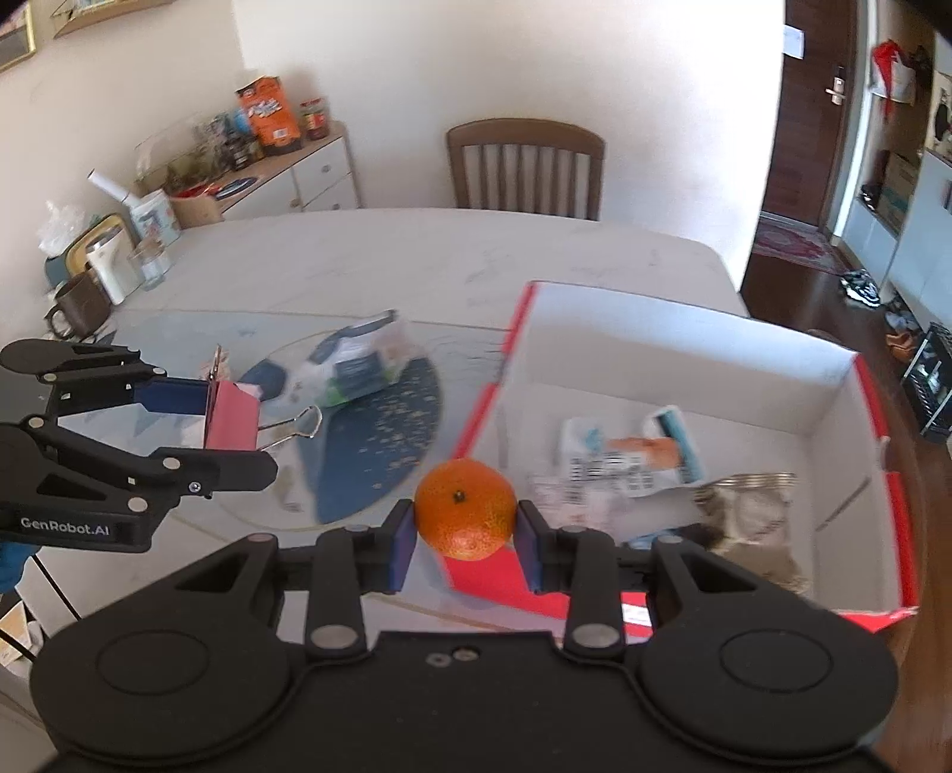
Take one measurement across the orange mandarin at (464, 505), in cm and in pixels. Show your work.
True size ≈ 3.3 cm
Edge pixels: (457, 560), (471, 459)
Size in pixels = √((471 - 457)² + (560 - 459)²) = 102 px
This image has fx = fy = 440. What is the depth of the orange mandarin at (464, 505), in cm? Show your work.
Distance = focal length × true size / size in pixels = 440 × 3.3 / 102 = 14.2 cm
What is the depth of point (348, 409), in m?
0.405
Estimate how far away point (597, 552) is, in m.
0.089
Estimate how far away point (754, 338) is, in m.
0.285
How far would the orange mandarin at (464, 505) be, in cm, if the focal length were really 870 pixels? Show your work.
Distance = focal length × true size / size in pixels = 870 × 3.3 / 102 = 28.1 cm
